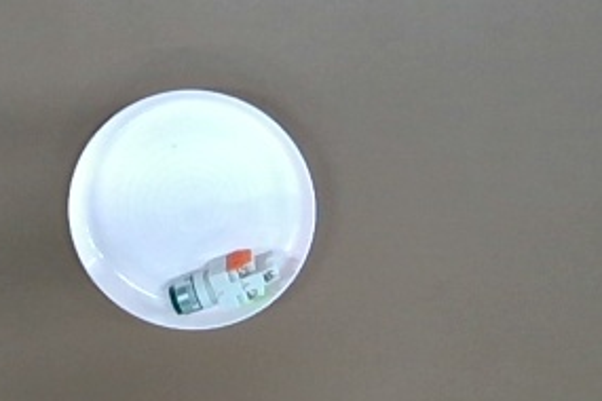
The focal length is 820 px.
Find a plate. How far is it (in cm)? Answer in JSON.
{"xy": [186, 178], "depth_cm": 62.1}
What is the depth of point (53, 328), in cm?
65.0
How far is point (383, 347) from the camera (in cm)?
64.3
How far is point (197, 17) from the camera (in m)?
0.606
